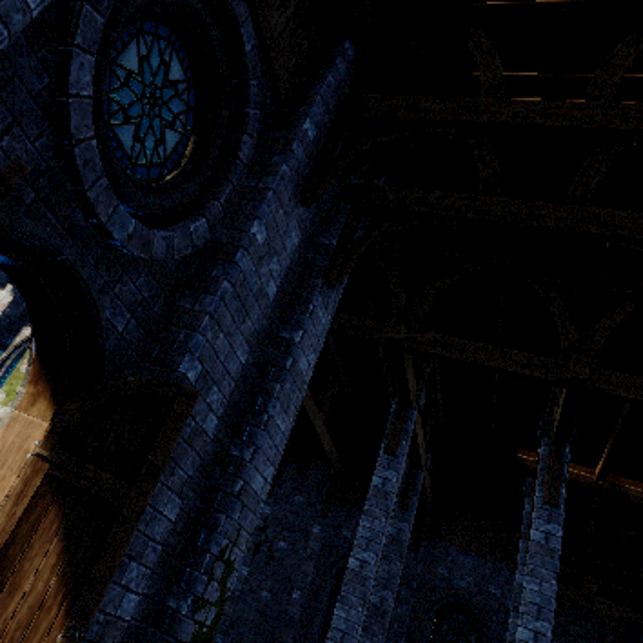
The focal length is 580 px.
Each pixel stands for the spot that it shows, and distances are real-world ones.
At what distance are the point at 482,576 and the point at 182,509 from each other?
15.6m

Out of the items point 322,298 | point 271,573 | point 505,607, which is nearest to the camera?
point 322,298

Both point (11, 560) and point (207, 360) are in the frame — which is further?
point (207, 360)

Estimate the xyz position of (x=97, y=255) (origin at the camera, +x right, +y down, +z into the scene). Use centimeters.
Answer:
(-163, -49, 399)

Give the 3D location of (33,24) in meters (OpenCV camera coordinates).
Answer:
(-1.69, -1.74, 2.99)

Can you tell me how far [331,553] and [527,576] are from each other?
9.27 metres

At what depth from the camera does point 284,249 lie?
20.2 ft

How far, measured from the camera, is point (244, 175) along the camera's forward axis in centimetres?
553

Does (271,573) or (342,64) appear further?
(271,573)

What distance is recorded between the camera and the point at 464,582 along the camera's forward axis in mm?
19216

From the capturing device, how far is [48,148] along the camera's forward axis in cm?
333

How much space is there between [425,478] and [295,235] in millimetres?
13074

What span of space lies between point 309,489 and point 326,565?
235cm

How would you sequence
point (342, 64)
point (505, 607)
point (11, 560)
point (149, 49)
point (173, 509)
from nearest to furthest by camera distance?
point (11, 560) → point (149, 49) → point (173, 509) → point (342, 64) → point (505, 607)

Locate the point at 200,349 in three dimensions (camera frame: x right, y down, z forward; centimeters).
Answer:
(-105, 21, 492)

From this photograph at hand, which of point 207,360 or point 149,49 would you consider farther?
point 207,360

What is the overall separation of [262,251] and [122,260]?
1.68 m

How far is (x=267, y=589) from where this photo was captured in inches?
782

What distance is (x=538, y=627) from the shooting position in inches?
454

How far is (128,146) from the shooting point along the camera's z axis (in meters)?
4.33

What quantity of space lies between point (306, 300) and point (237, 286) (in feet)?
7.21

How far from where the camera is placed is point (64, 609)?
3.70 meters

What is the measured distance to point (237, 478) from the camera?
6417 mm
